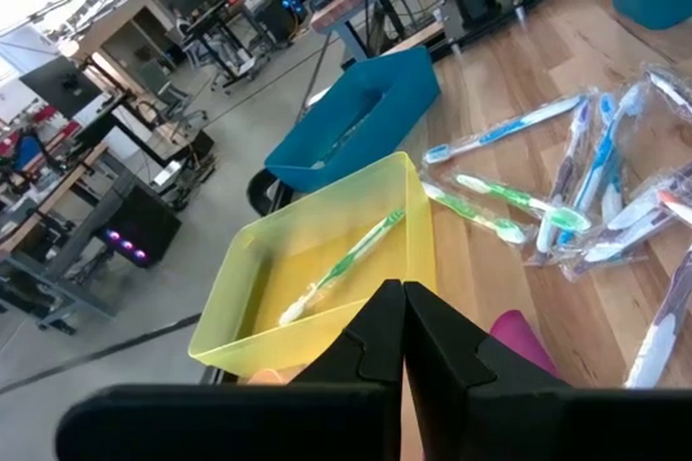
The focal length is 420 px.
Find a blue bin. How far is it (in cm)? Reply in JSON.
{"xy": [333, 158], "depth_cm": 54.2}
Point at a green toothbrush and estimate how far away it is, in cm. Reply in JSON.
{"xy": [567, 218], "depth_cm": 32.7}
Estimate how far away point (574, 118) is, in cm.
42.4
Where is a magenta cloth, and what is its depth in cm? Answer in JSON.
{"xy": [510, 331], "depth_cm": 30.5}
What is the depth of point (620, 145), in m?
0.369
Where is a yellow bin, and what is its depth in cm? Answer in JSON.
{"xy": [285, 250], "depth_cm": 56.4}
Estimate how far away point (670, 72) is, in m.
0.402
